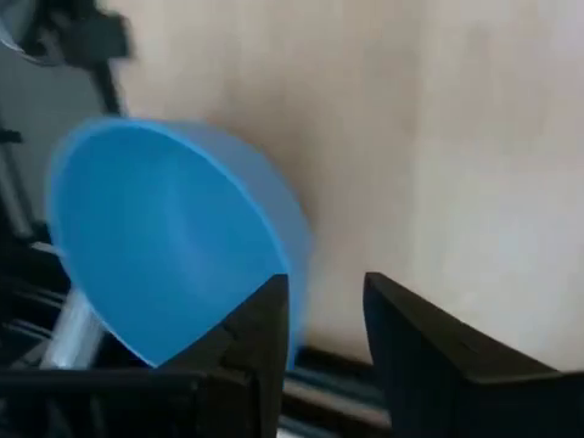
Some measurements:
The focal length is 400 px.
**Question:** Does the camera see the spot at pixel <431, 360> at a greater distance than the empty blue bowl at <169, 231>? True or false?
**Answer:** False

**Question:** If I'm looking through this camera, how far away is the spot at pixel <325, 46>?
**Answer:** About 195 mm

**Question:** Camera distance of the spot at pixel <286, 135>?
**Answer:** About 222 mm

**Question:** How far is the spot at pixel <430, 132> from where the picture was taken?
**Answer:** About 189 mm

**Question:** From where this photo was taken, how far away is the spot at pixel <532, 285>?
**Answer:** About 195 mm

